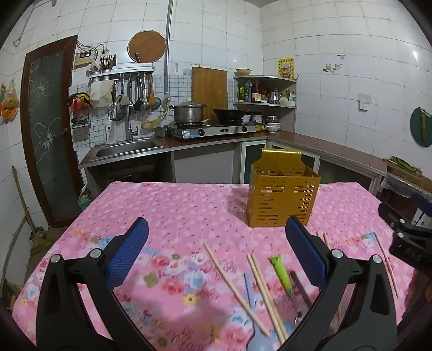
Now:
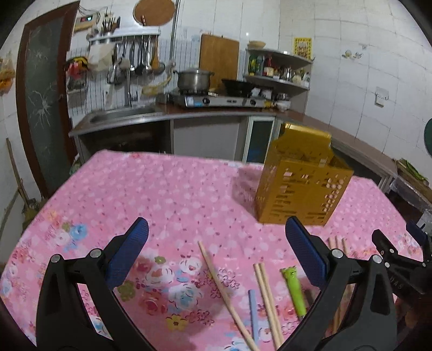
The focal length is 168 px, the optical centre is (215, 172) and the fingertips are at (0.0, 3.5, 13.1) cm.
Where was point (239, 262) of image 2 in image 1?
[236, 254]
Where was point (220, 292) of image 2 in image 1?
[223, 274]
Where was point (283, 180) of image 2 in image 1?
[262, 192]
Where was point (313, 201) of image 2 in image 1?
[291, 205]
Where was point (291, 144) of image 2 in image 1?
[268, 163]
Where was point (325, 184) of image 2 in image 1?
[297, 190]
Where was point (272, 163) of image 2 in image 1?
[253, 180]
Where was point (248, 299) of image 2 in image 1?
[244, 279]
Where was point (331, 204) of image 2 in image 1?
[307, 206]
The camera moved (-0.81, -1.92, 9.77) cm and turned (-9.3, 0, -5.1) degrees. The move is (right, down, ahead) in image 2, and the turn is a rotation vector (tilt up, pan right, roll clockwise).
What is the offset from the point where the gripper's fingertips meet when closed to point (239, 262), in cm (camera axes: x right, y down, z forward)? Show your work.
Match in image 1: (236, 254)
Lens distortion: noticeable, but triangulation still works here
Without the rotation = (236, 254) rotated by (9.3, 0, 5.1) degrees = (229, 224)
Parallax in y = 224 − 262 = -38 px
Pixels from centre = 224 − 172 = 52 px
Depth = (focal length × move down − pixels from centre × move ahead) / parallax = (168 × (-1.92) − 52 × 9.77) / (-38) = (-322.56 − 508.04) / (-38) = -830.6 / (-38) = 21.9 cm
Right of the camera ≈ 3.6 cm
Down from the camera ≈ 13.2 cm
From the fingertips = (right, down, depth) − fingertips = (3.6, 13.2, 21.9) − (0.0, 3.5, 13.1) = (3.6, 9.7, 8.8) cm
Between the fingers? no
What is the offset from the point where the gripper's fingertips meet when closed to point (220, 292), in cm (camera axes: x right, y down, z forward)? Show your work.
Match in image 1: (223, 274)
Lens distortion: too large to triangulate
Estimated depth ≈ 17.0 cm
Right of the camera ≈ 0.7 cm
Down from the camera ≈ 15.0 cm
From the fingertips = (right, down, depth) − fingertips = (0.7, 15.0, 17.0) − (0.0, 3.5, 13.1) = (0.7, 11.5, 3.9) cm
Between the fingers? no
